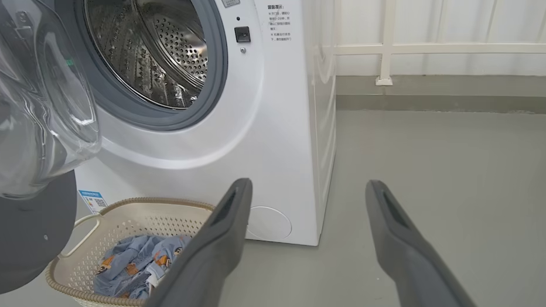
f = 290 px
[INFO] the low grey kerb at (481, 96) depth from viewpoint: 102.0 centimetres
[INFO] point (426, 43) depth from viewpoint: 108.3 centimetres
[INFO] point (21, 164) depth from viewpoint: 31.9 centimetres
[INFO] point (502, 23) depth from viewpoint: 99.9 centimetres
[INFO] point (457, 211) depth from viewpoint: 66.9 centimetres
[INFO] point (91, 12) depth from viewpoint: 55.3 centimetres
